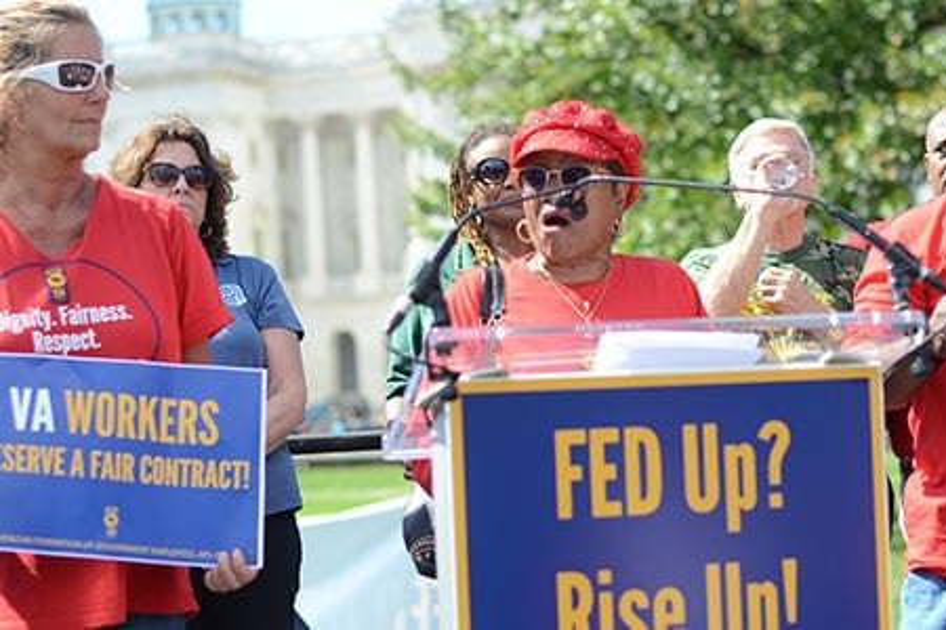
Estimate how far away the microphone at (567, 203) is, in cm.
406.2
